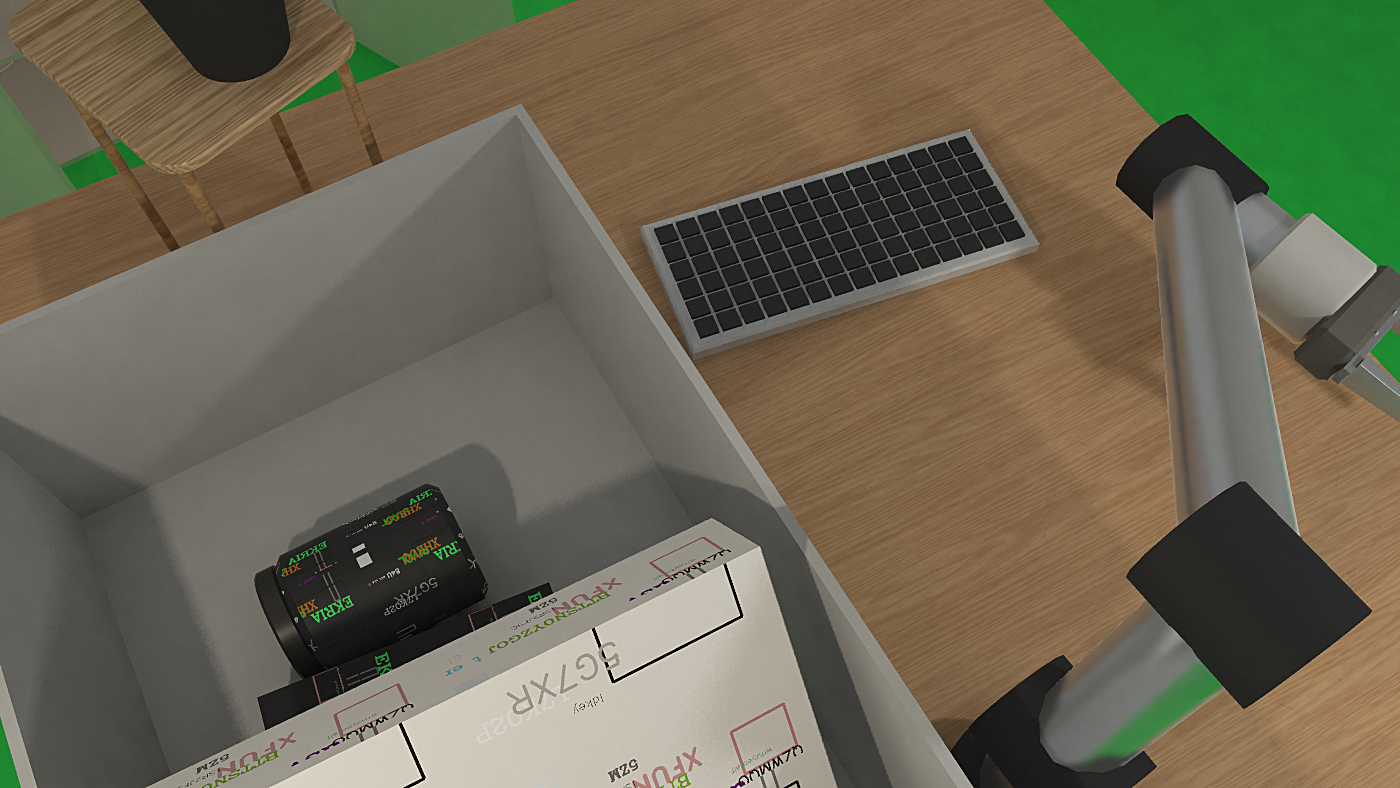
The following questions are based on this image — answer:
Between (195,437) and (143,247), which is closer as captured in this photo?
(195,437)

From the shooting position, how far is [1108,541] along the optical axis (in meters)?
0.89

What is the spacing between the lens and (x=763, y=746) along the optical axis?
628mm

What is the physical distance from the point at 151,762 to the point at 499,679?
1.155ft

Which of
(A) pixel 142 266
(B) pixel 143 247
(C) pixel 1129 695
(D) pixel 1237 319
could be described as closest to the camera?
(C) pixel 1129 695

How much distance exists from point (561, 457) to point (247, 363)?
23.2 centimetres

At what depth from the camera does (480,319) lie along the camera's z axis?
0.96 m

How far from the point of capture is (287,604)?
77.8cm

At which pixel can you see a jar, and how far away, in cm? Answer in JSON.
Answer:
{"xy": [370, 582], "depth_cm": 78.3}

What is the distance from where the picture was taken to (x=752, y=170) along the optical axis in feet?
3.46

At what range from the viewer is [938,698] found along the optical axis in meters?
0.83

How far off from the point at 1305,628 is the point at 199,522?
0.73 m

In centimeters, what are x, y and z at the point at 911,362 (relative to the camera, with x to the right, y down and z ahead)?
(16.6, -2.5, 96.0)

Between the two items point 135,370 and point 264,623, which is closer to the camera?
point 135,370

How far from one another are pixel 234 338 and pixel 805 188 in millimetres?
468

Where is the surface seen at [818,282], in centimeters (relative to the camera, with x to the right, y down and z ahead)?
(9.4, -8.9, 97.7)

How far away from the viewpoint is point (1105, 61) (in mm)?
2113

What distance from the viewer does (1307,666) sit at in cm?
84.2
